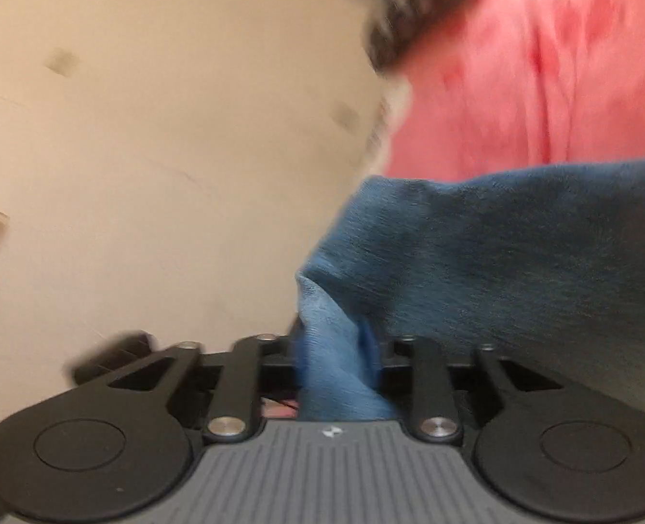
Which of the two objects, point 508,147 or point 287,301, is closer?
point 508,147

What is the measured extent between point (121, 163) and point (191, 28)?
53.5 centimetres

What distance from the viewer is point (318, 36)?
1181mm

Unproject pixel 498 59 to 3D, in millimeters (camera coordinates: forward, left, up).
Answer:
(274, -170, 197)

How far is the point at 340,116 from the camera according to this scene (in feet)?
3.96

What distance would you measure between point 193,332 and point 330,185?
658 millimetres

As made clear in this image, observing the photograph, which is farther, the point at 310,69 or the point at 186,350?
the point at 310,69

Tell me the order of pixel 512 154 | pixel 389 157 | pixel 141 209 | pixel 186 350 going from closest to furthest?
pixel 186 350
pixel 512 154
pixel 389 157
pixel 141 209

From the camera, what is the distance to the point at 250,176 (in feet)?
3.51

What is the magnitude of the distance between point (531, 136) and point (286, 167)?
96.2cm

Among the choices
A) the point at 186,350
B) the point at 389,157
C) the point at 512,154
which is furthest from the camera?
the point at 389,157

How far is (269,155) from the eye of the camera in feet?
3.60

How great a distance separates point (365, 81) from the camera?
4.145 feet

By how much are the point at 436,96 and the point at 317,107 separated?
89.2 cm

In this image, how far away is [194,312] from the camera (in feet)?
3.37

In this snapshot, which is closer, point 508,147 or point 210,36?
point 508,147

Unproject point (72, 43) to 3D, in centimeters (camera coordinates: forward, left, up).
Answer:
(79.3, 84.7, 71.7)

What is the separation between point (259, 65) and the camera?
1077 millimetres

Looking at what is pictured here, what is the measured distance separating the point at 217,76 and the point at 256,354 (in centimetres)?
116.7

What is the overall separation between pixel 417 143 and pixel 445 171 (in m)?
0.08

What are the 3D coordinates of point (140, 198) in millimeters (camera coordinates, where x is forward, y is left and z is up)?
(931, 534, 180)

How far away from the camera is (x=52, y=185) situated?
0.80 m

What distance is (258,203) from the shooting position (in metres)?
1.08
